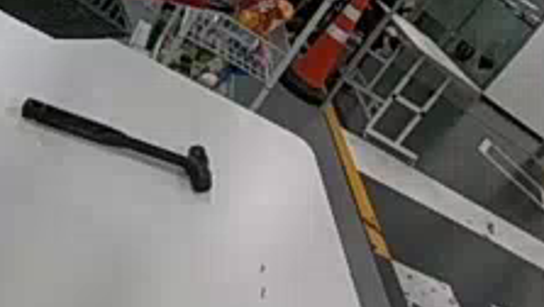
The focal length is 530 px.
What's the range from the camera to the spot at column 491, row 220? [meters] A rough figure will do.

approximately 3.9m

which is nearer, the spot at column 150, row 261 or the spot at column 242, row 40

the spot at column 150, row 261

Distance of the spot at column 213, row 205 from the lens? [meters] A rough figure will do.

approximately 0.6m

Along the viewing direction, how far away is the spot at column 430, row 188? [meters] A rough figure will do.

approximately 3.6m

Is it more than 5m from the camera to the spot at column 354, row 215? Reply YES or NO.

NO

